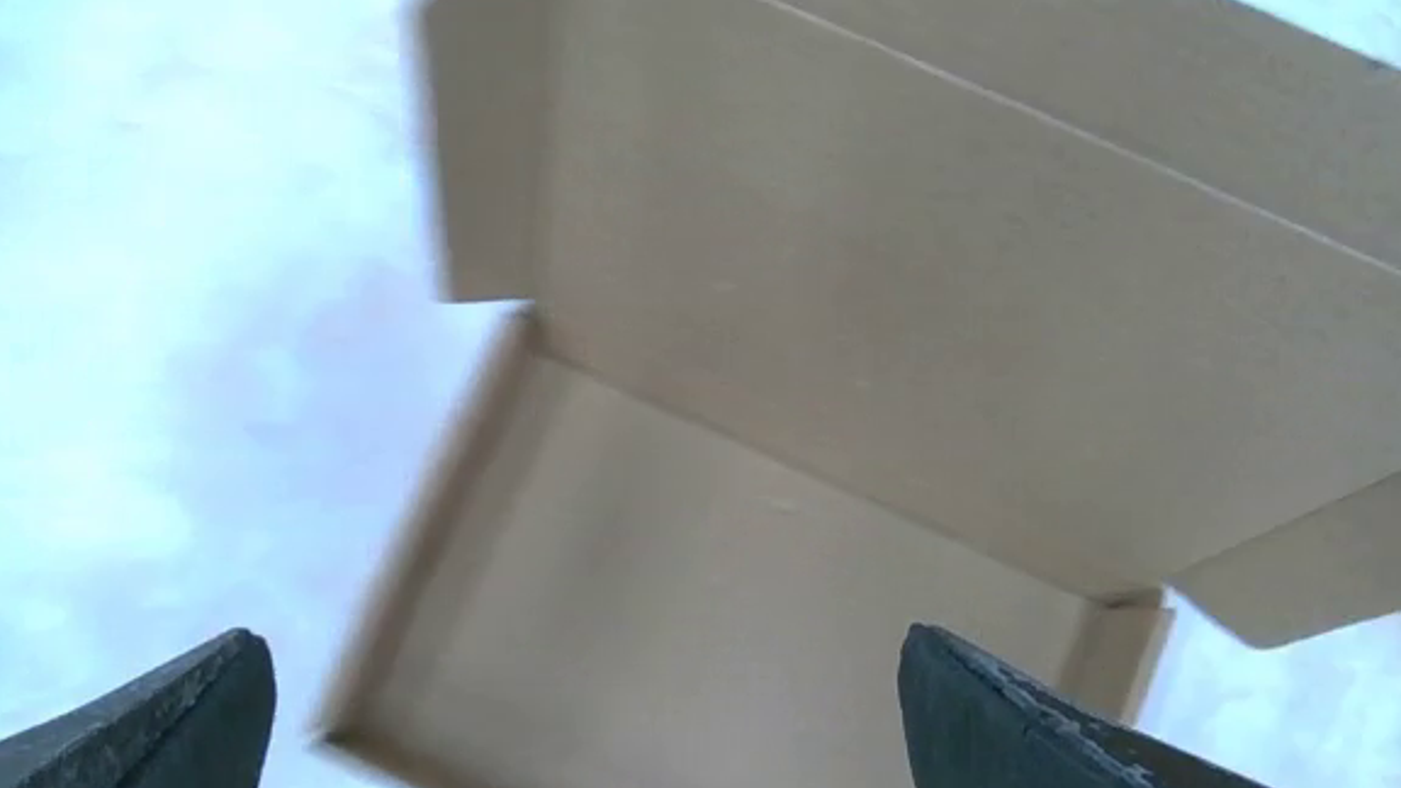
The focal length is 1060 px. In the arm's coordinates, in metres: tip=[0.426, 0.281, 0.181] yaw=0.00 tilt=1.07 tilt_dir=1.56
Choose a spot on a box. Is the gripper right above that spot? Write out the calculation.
Box: pixel (1066, 305)
Where the gripper would land: (583, 685)
Error right in the picture ≈ 0.094 m
Error up in the picture ≈ 0.071 m
Picture right, in the arm's axes = (cos(yaw), sin(yaw)) = (cos(0.00), sin(0.00)) = (1.000, 0.000)
Picture up, in the arm's axes = (-sin(yaw), cos(yaw)) = (0.000, 1.000)
Move = error right × picture right + error up × picture up = 0.094 × (1.000, 0.000) + 0.071 × (0.000, 1.000) = (0.094, 0.071) m
Target = tip + move = (0.426, 0.281) + (0.094, 0.071) = (0.520, 0.352) m
Distance to move = √(0.094² + 0.071²) = 0.118 m
Lined up (within 0.02 m)? 0.118 ≥ 0.02, so no
